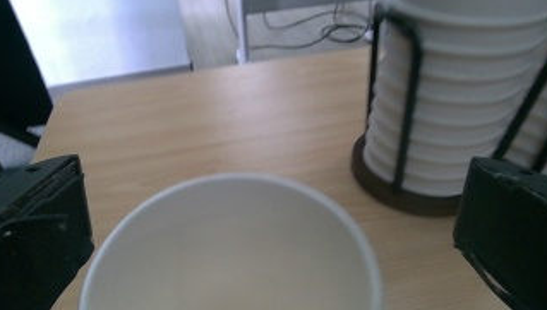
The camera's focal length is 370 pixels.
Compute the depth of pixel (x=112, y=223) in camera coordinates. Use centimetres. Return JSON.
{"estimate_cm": 26.8}
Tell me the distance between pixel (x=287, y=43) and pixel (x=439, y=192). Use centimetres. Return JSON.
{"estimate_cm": 201.5}
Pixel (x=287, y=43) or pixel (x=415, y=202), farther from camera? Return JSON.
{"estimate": "pixel (x=287, y=43)"}
